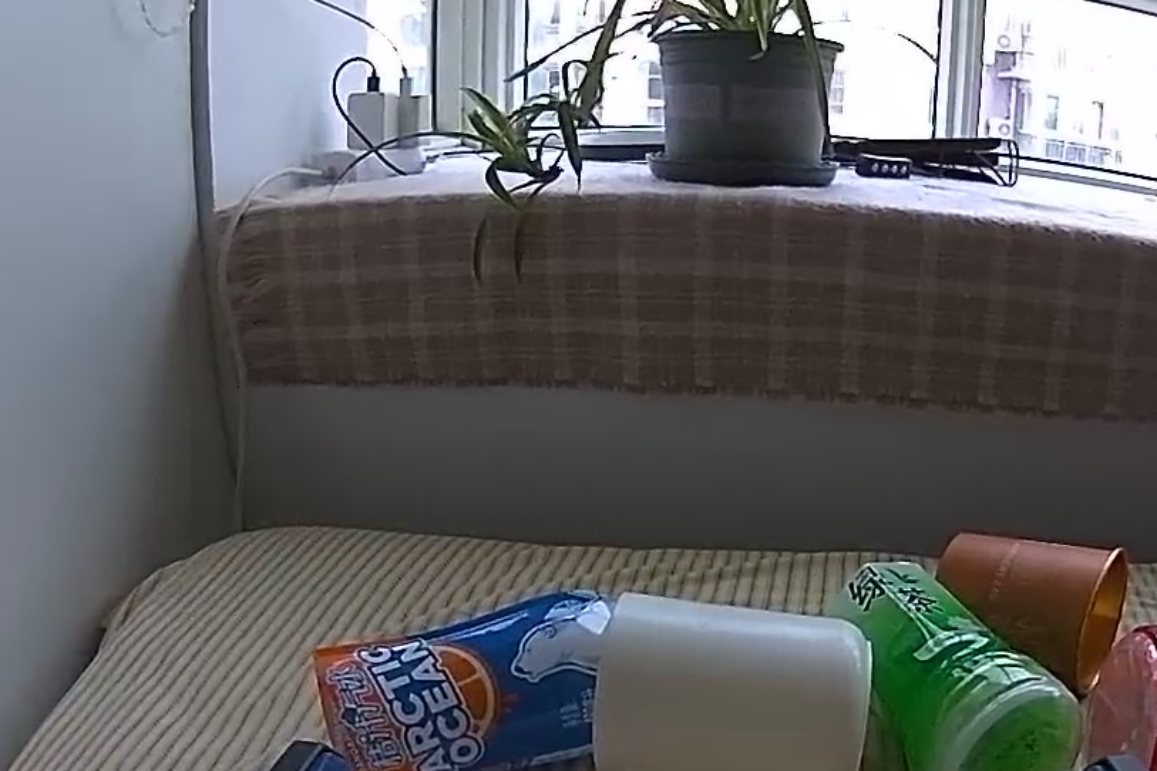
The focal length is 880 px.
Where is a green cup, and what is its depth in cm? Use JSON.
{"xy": [965, 699], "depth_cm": 29.5}
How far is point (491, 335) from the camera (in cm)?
56.2
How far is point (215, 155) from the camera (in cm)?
52.0
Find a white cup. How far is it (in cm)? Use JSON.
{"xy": [730, 699], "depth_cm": 30.0}
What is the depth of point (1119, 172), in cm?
121.5
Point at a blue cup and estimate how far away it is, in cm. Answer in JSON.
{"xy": [457, 699], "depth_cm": 29.7}
